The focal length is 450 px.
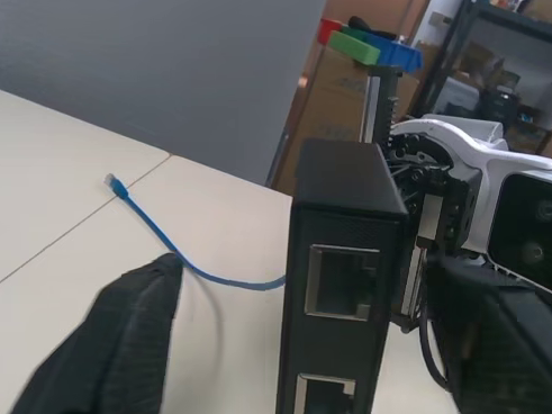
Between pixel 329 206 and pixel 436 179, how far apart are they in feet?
0.315

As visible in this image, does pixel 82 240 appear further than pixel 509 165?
Yes

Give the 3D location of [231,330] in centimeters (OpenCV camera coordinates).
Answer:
(-3.5, 9.6, 33.8)

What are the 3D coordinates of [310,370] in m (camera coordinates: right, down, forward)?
(0.008, 0.037, 0.097)

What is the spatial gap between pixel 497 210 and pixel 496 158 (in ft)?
0.067

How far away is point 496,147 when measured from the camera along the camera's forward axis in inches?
8.57

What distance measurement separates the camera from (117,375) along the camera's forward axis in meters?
0.062

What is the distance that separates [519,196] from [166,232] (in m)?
0.333

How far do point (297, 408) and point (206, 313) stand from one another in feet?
0.838

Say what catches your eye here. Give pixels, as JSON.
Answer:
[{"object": "blue Ethernet cable", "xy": [155, 227]}]

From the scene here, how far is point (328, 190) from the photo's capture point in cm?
9.8

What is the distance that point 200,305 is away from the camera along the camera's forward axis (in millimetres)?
352

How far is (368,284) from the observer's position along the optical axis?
0.302ft

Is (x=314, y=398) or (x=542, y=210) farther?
(x=542, y=210)

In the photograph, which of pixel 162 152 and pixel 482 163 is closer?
pixel 482 163

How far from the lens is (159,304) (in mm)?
88

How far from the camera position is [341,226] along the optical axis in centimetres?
9.0

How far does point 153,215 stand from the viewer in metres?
0.450
